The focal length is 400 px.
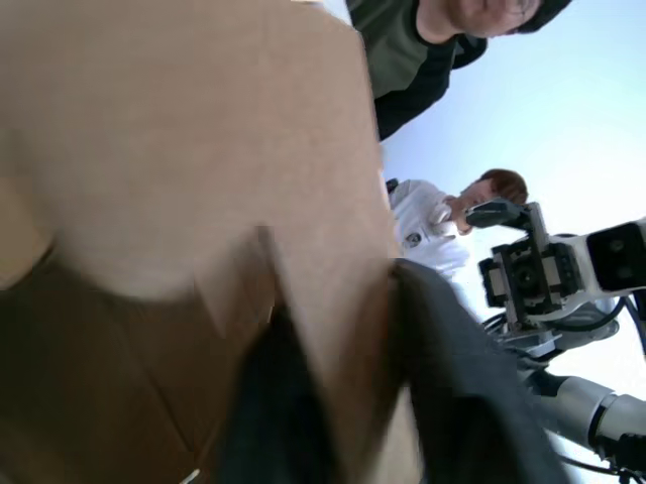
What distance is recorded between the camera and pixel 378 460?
0.227 ft

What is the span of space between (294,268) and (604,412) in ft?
1.437

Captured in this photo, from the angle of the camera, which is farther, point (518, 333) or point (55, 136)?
point (518, 333)

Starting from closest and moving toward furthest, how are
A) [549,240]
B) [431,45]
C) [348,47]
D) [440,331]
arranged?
[440,331]
[348,47]
[549,240]
[431,45]

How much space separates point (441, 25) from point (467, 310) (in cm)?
94.6

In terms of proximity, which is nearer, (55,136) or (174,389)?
(55,136)

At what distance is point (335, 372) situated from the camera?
0.067 m

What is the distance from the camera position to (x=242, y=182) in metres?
0.064

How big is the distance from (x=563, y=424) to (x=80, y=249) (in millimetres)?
461

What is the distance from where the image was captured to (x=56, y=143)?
6.4 centimetres

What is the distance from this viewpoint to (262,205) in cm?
6.5

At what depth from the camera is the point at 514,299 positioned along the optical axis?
289mm

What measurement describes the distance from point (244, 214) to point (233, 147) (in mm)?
11

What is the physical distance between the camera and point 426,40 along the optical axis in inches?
34.62

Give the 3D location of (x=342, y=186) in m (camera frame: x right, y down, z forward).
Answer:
(0.004, -0.011, 0.078)

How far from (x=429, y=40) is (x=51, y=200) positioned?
0.965m

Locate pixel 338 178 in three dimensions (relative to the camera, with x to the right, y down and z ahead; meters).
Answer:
(0.003, -0.012, 0.077)

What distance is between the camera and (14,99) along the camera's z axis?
63 mm

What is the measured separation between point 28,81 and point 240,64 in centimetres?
3.4

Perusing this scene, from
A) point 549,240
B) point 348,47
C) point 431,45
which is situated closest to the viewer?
point 348,47

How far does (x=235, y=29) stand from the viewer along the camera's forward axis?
0.210 feet

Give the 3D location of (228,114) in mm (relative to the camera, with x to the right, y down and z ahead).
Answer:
(-15, -20, 63)

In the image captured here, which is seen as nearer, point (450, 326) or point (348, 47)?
point (450, 326)
